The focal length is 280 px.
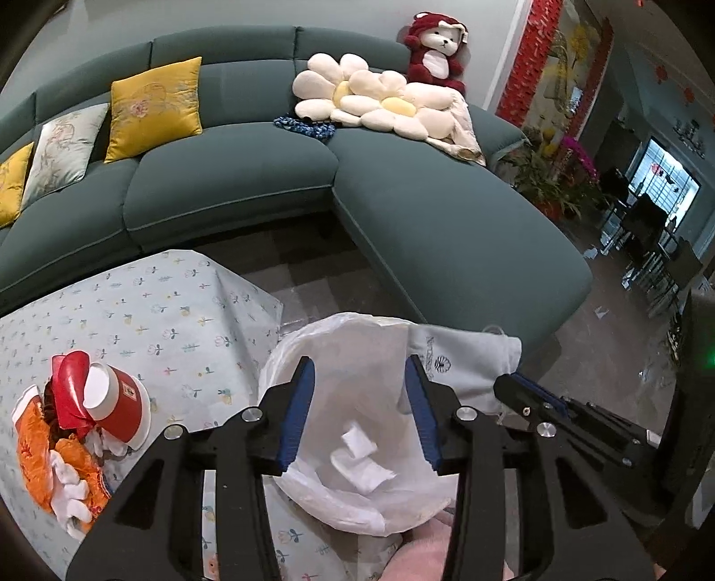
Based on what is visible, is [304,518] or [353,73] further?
[353,73]

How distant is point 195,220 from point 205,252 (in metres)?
0.309

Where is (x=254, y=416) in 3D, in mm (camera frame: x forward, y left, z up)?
(78, 34, -41)

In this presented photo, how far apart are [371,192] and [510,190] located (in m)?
0.588

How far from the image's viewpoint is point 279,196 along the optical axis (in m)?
0.774

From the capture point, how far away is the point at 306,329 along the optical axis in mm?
296

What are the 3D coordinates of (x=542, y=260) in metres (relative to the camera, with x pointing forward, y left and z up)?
(0.644, -0.515, 0.082)

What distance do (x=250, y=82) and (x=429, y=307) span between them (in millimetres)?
1178

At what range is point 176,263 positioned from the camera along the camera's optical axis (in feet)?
1.182

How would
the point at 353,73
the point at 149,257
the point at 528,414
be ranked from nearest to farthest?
the point at 528,414 → the point at 149,257 → the point at 353,73

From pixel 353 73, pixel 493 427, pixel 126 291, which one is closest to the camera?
pixel 493 427

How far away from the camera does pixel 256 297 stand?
0.474m

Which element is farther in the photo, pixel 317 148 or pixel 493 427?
pixel 317 148

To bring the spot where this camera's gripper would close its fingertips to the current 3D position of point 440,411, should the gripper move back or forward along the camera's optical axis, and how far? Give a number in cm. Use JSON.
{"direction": "back", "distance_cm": 4.5}

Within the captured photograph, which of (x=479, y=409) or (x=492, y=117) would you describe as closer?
(x=479, y=409)

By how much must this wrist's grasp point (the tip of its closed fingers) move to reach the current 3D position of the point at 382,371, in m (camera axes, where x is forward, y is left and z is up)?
(0.271, -0.036, -0.088)

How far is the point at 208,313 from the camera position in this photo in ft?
1.039

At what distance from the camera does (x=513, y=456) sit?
0.066 meters

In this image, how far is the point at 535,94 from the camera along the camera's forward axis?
3.985ft

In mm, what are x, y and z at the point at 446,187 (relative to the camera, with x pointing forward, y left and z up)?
(750, -259, 305)

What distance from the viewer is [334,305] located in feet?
3.028

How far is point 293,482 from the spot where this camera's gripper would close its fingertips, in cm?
15.2

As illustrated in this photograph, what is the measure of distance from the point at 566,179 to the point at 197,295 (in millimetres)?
2497

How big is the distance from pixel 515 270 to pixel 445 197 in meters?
0.281

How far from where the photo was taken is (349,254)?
109.8 centimetres

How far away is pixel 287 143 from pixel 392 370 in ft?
2.581

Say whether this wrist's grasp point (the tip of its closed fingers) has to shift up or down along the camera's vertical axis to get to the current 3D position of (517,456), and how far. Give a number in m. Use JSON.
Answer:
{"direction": "down", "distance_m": 0.020}
